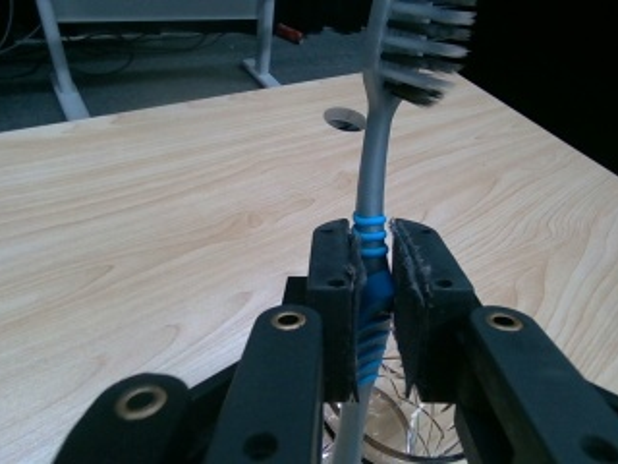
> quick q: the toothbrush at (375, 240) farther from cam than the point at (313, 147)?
No
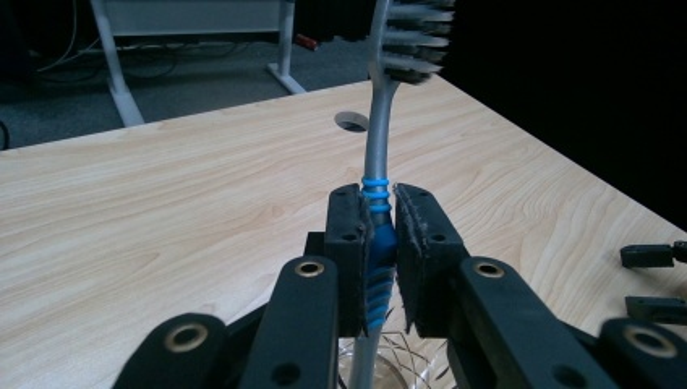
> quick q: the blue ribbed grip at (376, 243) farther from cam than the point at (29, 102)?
No
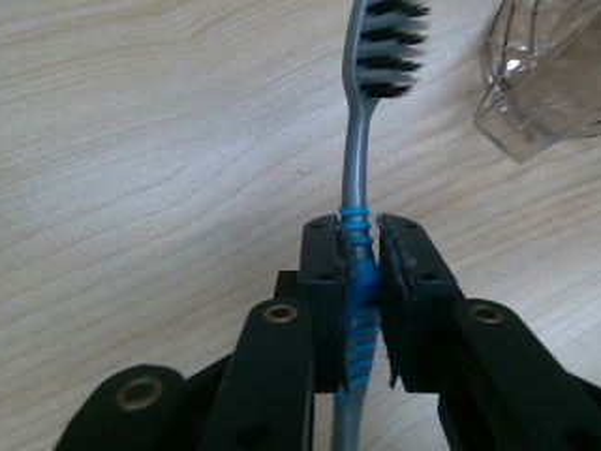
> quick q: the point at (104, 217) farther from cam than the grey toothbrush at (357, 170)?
Yes
